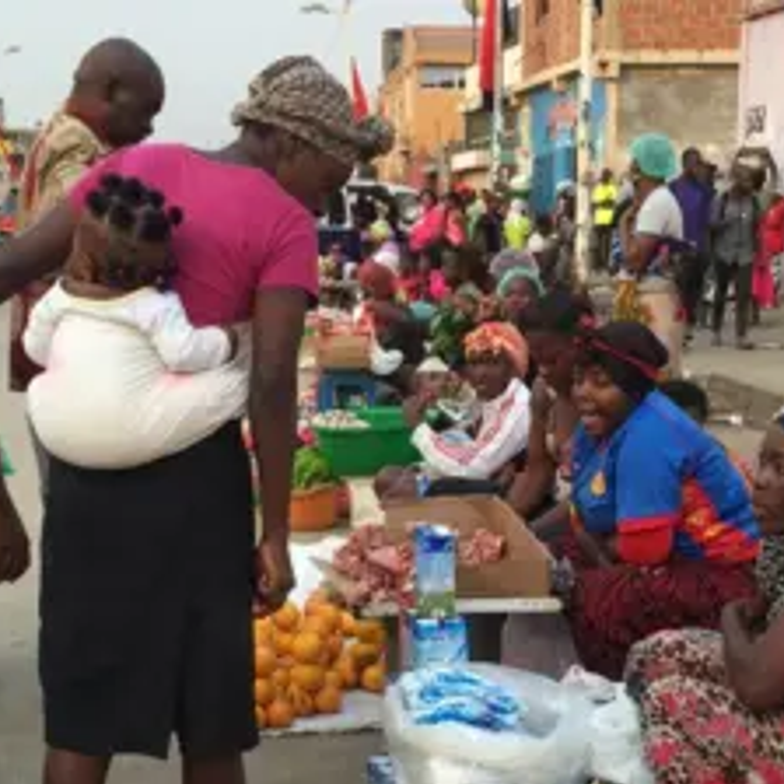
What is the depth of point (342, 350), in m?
8.195
